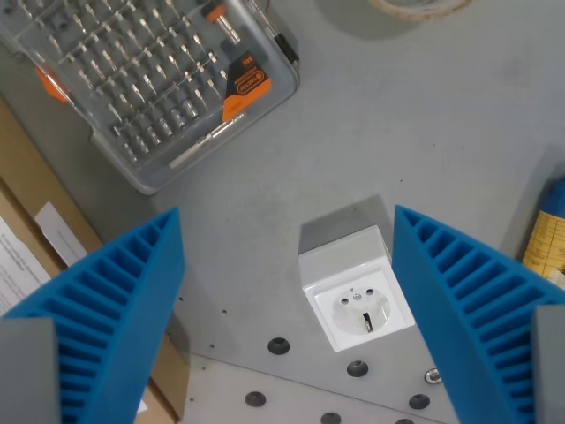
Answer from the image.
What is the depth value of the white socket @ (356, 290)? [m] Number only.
0.371

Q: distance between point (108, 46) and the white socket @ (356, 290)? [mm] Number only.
223

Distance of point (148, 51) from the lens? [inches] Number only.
12.7

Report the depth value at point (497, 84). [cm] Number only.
34.8

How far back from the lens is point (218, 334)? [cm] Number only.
43.6

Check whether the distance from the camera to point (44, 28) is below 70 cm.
Yes

